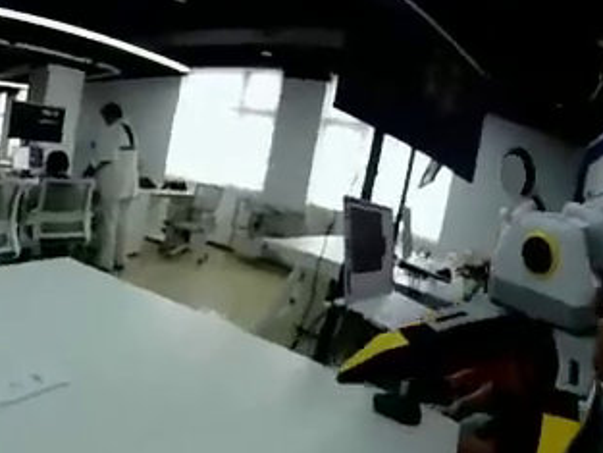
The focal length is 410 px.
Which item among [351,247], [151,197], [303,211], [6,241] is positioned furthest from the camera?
[303,211]

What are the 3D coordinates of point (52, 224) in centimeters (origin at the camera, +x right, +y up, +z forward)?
(-194.7, 8.8, 283.2)

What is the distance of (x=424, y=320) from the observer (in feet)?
0.83

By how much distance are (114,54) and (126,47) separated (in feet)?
3.88

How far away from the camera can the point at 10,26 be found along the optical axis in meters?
3.90

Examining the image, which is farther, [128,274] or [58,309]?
[128,274]

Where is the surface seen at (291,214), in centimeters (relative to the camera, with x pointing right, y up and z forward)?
(-11.6, 14.2, 508.2)

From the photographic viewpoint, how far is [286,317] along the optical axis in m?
3.42

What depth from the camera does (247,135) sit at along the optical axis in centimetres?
552.7

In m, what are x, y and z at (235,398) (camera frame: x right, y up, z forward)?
(-0.099, -0.273, 0.607)

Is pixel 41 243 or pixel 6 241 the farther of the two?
pixel 41 243

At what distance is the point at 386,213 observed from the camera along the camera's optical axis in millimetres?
1166

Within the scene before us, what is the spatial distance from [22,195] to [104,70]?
14.057 feet

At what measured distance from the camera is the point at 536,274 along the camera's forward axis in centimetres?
22.3

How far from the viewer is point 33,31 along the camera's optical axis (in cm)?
423.7

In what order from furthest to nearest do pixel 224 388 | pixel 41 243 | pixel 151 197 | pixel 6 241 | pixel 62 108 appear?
pixel 151 197 > pixel 62 108 > pixel 41 243 > pixel 6 241 > pixel 224 388

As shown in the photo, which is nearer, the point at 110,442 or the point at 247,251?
the point at 110,442

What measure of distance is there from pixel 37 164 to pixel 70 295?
311.8cm

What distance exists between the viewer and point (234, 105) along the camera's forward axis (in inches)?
220.86

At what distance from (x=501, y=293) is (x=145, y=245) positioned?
16.686 ft

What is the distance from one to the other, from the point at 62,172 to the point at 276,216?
110.06 inches

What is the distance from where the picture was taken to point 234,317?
3145 millimetres

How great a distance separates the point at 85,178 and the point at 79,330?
2683 mm
